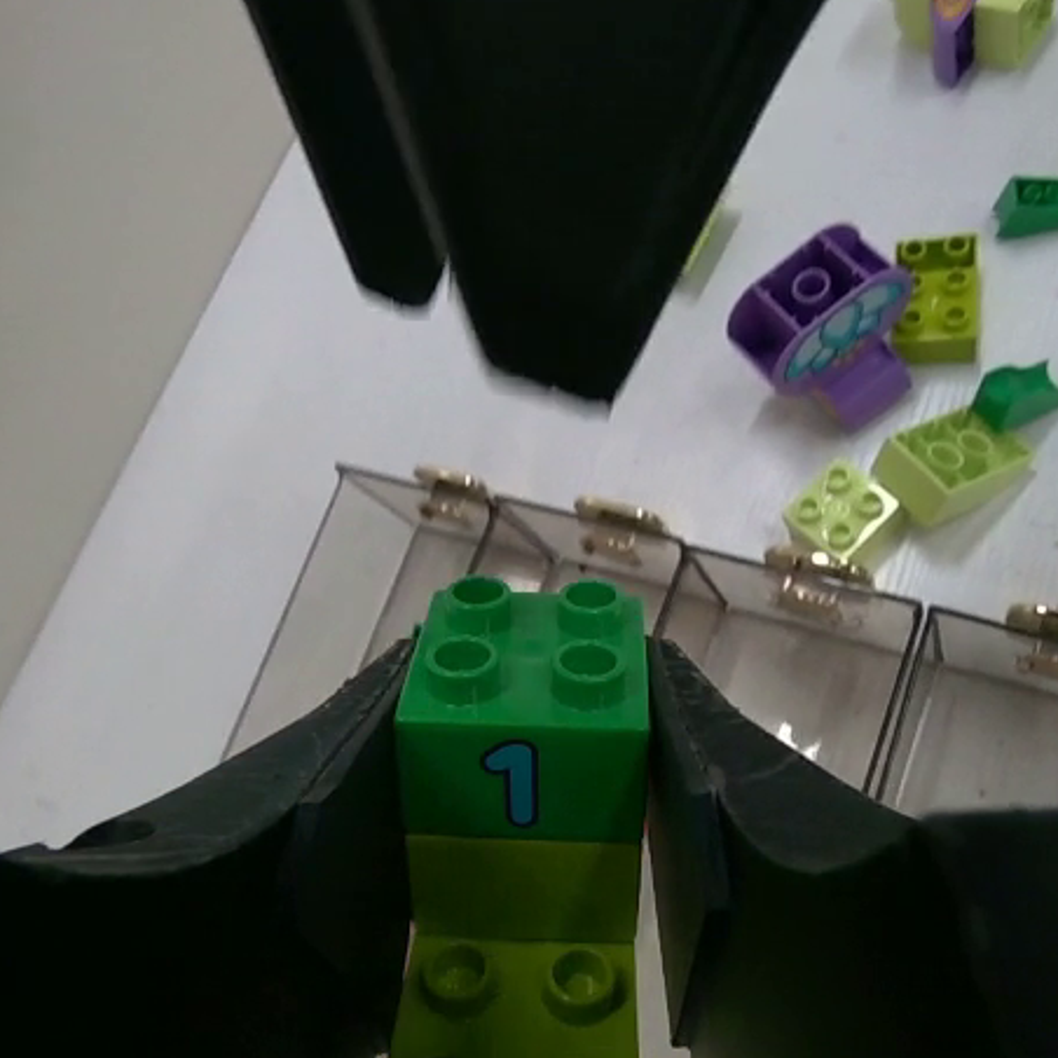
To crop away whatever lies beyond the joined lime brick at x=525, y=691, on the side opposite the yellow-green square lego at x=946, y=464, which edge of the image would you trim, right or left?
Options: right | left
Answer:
left
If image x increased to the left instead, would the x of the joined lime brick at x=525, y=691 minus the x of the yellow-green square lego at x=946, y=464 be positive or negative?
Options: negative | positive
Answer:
positive
